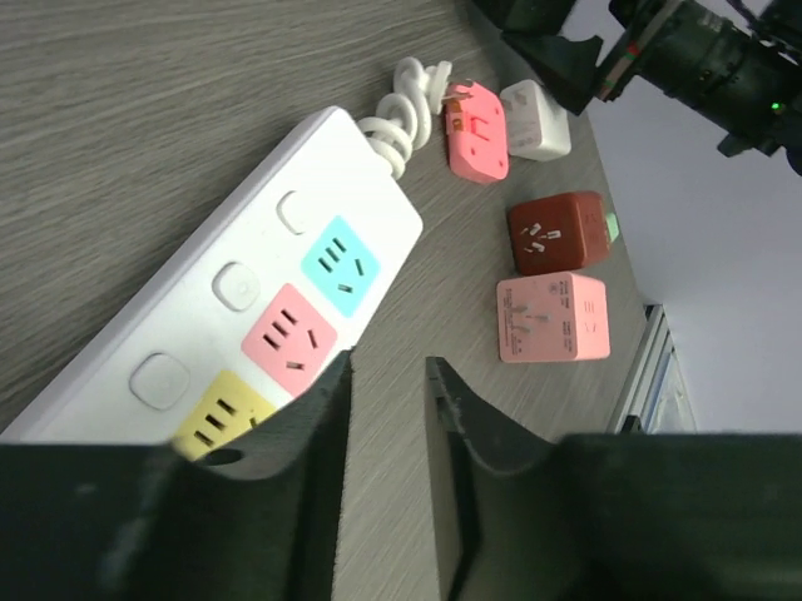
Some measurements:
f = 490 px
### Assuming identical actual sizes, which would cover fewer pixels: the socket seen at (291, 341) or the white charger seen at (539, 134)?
the white charger

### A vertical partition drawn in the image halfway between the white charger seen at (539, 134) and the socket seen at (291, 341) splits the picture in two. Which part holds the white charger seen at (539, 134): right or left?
right

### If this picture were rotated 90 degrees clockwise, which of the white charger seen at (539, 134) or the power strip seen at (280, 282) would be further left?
the power strip

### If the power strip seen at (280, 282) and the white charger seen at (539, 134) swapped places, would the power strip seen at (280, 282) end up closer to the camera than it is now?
no

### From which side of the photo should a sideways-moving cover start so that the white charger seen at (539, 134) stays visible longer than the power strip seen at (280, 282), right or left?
left

